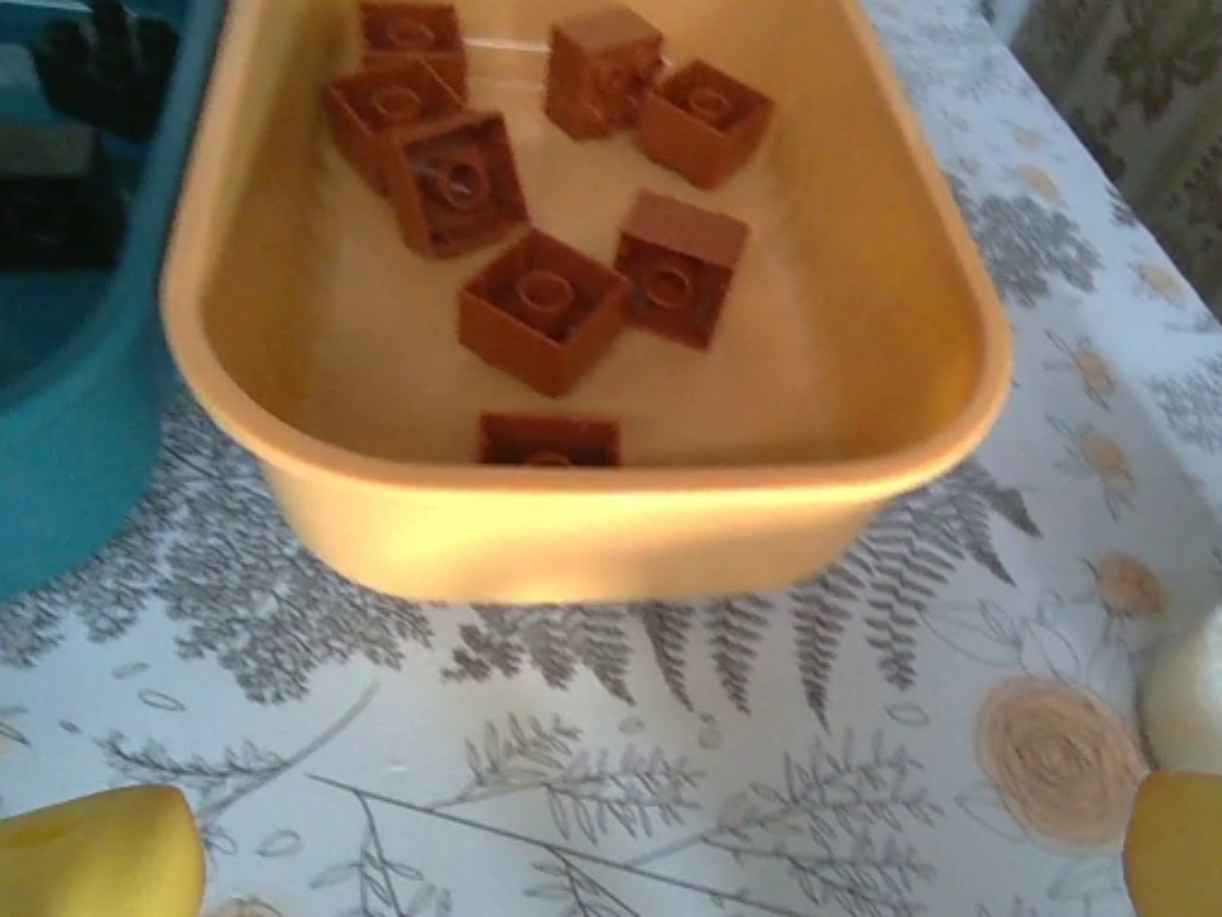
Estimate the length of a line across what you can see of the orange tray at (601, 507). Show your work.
Actual size: about 16.3 cm
Edge pixels: (169, 250), (975, 250)
Size in pixels = 975 - 169 = 806 px
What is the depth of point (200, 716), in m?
0.18
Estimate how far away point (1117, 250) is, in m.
0.33
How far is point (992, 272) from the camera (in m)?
0.31
